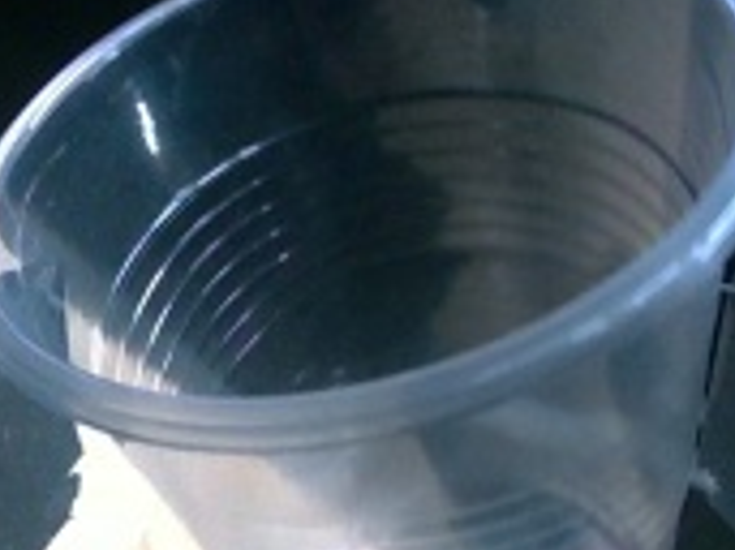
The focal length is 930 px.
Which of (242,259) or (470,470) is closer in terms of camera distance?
(470,470)

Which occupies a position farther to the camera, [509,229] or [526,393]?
[509,229]

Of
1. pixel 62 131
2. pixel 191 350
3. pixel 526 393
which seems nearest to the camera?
pixel 526 393

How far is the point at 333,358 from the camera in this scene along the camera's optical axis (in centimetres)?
13.0

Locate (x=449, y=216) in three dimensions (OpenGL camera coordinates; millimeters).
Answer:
(10, 7, -118)

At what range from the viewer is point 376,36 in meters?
0.10

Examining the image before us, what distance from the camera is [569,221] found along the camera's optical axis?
0.10 meters

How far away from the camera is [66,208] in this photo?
0.09m

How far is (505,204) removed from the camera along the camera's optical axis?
4.38 inches

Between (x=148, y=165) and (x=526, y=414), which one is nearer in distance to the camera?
(x=526, y=414)

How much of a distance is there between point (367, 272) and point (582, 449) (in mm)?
49

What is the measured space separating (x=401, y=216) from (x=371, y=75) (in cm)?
2.0

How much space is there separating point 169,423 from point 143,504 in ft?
1.06

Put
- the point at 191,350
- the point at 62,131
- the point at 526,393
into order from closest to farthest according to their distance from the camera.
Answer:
the point at 526,393
the point at 62,131
the point at 191,350

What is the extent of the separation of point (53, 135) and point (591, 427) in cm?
5.7

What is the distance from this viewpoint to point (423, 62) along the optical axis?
10.5cm

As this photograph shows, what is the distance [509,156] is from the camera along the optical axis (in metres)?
0.11

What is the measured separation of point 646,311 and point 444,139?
55mm

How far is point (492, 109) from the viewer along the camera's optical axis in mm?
104

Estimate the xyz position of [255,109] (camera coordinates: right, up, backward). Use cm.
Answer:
(-1.3, 1.9, -10.9)

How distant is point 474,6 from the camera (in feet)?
0.32

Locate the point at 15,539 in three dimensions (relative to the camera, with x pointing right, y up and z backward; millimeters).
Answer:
(-31, -24, -80)
